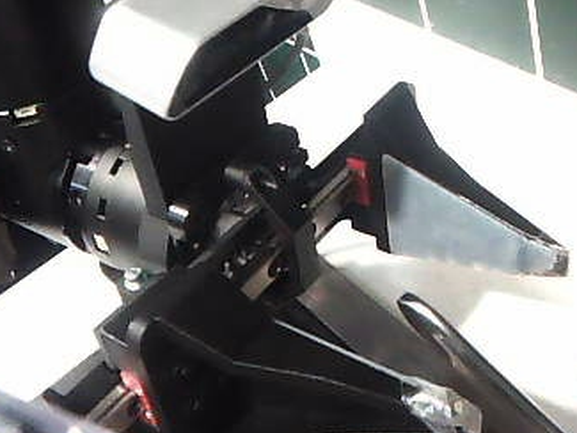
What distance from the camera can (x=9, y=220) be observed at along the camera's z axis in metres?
0.30

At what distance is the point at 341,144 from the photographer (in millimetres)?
286

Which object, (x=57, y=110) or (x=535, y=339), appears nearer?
(x=57, y=110)

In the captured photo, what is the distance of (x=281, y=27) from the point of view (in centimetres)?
22.3

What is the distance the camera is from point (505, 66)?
386mm

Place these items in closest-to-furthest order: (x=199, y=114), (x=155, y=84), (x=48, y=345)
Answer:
1. (x=155, y=84)
2. (x=199, y=114)
3. (x=48, y=345)

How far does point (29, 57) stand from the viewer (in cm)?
25.5

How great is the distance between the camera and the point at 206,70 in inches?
8.05

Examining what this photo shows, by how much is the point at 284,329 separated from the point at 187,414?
37 mm

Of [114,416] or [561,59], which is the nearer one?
[114,416]

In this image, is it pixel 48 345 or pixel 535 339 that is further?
pixel 48 345

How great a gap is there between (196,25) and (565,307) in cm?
22.6

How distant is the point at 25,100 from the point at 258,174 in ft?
0.25

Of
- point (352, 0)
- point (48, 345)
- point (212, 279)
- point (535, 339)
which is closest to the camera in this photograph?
point (212, 279)

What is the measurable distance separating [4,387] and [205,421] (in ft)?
0.73

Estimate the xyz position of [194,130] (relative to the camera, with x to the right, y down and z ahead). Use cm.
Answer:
(-2.8, -2.6, 24.5)

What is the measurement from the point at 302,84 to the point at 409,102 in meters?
0.26

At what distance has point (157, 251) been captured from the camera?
0.843ft

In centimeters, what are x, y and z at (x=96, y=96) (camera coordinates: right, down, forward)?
(-6.4, -4.0, 27.6)

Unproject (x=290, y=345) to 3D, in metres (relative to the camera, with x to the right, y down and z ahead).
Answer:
(0.001, 0.034, 0.217)

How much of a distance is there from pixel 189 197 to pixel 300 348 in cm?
6.4

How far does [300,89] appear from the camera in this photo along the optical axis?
52.2 cm

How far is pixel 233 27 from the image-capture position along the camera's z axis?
0.20 m
